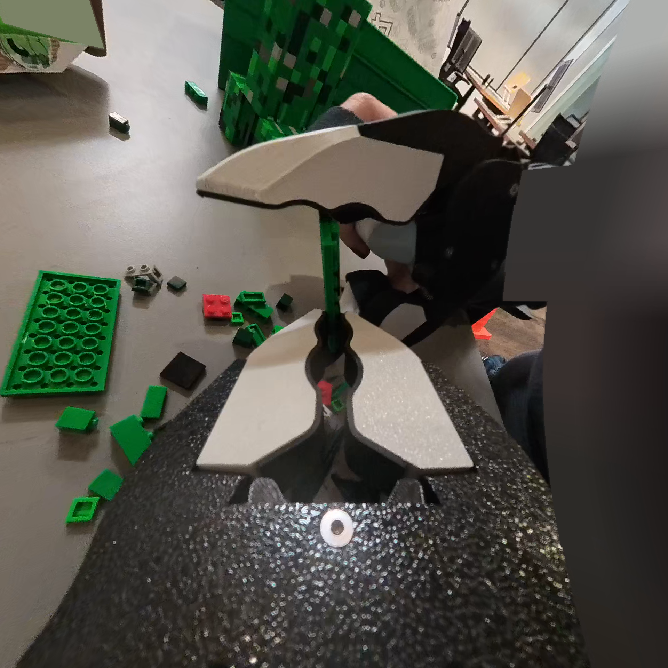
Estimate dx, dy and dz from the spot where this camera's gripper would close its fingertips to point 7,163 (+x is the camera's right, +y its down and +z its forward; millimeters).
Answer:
(-191, -90, 20)

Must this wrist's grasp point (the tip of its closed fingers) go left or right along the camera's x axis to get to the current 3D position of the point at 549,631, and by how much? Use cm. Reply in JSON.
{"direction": "right", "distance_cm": 3.0}

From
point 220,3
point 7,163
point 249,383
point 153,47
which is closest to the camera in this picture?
point 249,383

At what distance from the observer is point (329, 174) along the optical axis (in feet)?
0.314

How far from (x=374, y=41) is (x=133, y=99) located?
9.84 inches

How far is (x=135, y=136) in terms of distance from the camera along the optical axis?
0.225 m

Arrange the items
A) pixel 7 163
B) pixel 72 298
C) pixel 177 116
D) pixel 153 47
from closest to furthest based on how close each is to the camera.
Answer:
pixel 72 298, pixel 7 163, pixel 177 116, pixel 153 47

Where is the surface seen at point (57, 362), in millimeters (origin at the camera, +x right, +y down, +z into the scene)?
(-124, 13, 125)

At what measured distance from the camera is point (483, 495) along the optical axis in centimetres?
5.8

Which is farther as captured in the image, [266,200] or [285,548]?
[266,200]

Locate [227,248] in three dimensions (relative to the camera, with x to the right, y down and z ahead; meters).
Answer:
(-0.081, -0.065, 0.213)

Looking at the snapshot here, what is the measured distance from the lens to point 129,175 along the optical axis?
20.3 cm

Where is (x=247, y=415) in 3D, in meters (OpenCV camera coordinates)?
(-0.023, 0.022, 0.075)

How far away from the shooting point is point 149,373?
145mm

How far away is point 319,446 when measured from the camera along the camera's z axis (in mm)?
78

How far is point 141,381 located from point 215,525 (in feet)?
0.392

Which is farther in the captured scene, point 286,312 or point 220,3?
point 220,3

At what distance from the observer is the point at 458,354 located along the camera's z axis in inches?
11.68

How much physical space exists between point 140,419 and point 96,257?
0.334ft

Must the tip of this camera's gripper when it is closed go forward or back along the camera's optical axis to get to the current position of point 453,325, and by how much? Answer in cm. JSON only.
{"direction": "forward", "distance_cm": 17.7}

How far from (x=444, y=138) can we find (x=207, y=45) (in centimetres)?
46.3

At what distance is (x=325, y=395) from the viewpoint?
0.609ft

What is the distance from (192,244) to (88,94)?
161 millimetres

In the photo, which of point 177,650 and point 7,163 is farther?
point 7,163

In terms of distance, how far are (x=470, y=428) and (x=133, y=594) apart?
73mm

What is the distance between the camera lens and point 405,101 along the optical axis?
353 millimetres

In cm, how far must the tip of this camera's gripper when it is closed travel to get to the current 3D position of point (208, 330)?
8.3
